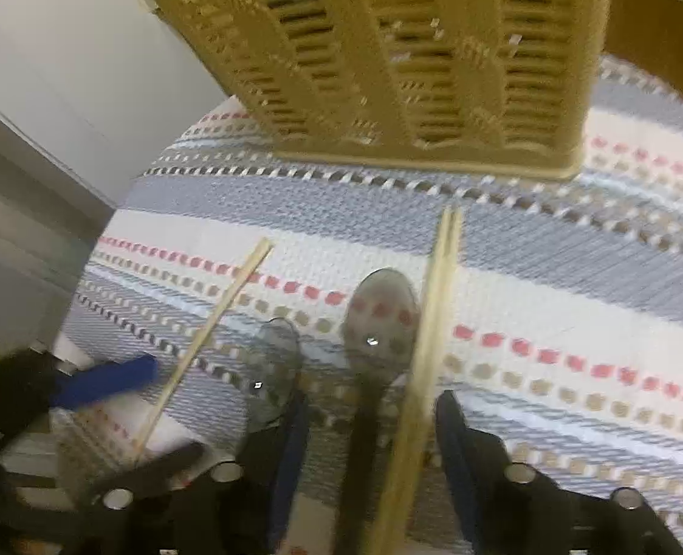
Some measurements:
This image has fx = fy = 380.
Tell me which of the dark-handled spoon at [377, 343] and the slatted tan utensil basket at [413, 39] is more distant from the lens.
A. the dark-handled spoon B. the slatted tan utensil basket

A

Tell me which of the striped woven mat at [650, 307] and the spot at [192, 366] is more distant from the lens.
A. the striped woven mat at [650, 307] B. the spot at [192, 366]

B

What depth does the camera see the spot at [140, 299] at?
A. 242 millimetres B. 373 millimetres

A

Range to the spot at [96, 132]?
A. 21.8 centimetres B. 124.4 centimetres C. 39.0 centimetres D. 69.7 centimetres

C

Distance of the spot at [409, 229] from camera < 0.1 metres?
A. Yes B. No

B

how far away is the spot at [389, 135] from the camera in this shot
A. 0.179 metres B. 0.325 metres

A

